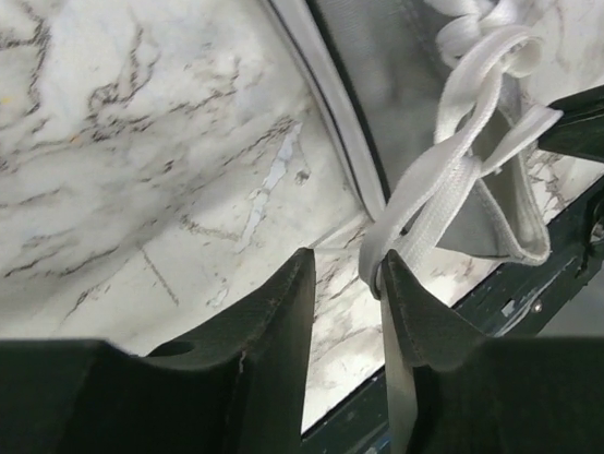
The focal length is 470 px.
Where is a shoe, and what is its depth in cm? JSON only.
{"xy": [389, 0], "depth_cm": 14.8}
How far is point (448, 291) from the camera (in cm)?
31.2
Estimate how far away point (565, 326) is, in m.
0.502
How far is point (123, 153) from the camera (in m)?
0.145
